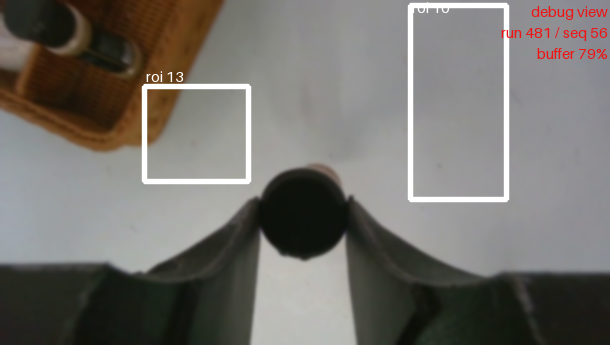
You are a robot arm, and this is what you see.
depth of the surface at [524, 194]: 28 cm.
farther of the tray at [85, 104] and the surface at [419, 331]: The tray at [85, 104].
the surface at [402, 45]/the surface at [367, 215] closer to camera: The surface at [367, 215].
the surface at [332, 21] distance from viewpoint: 31 cm.
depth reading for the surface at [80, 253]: 35 cm.
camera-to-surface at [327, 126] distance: 31 cm.
